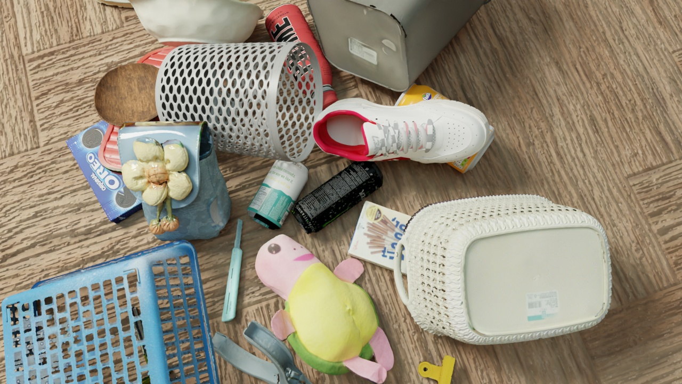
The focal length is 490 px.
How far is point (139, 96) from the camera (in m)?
0.709
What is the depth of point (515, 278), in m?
0.544
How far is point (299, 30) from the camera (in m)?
0.728
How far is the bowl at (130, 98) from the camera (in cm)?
69.4
